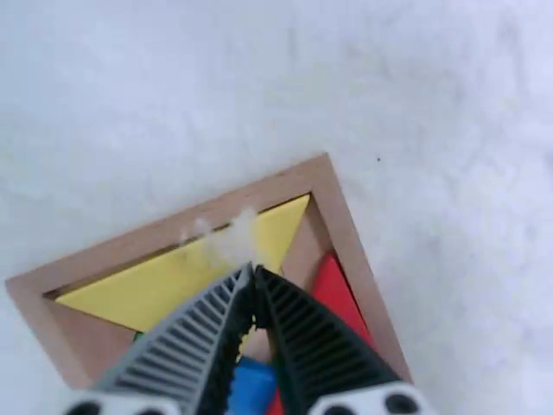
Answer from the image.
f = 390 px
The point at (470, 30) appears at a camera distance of 0.126 m.
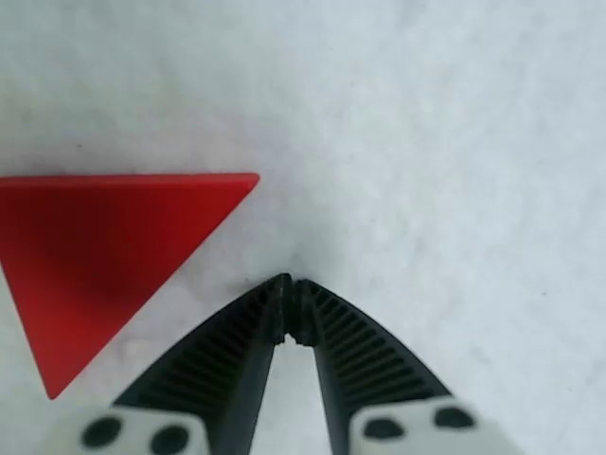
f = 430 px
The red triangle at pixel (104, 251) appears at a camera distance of 0.111 m.
